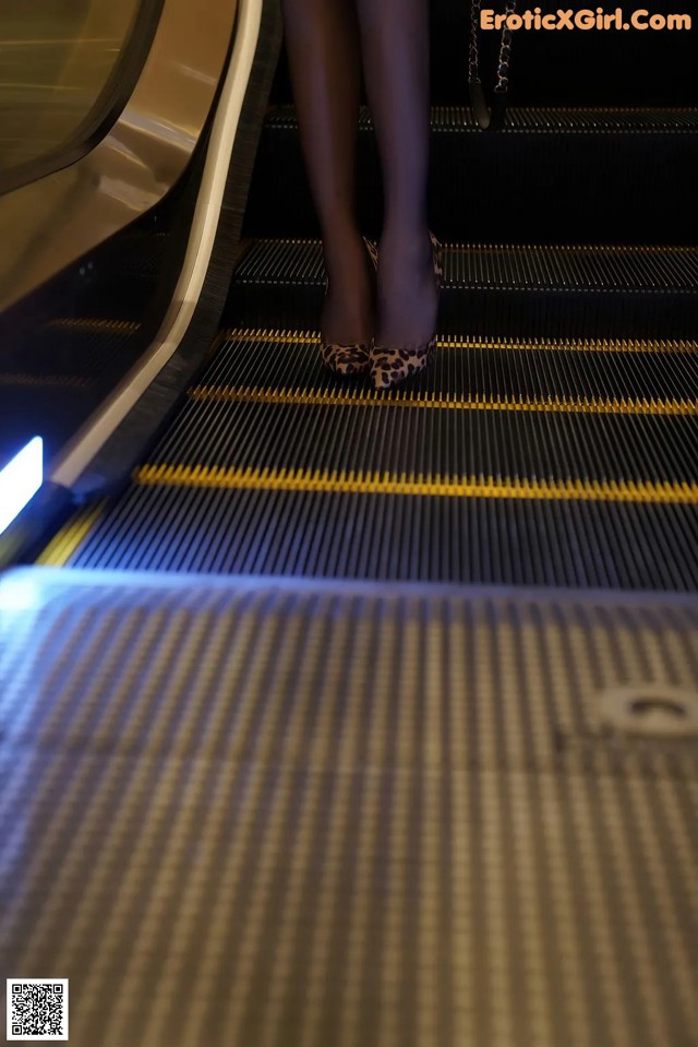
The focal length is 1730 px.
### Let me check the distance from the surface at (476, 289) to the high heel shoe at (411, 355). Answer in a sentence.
I get 0.26 m.

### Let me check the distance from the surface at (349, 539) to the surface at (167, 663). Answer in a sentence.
I get 0.31 m.

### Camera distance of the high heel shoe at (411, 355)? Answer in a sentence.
The high heel shoe at (411, 355) sits about 2.07 m away.

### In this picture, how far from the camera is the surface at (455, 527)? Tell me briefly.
Somewhere near 1.69 m.

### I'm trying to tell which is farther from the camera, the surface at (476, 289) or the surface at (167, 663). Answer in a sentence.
The surface at (476, 289) is the more distant one.

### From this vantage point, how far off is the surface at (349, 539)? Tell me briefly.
1.67 m or so.

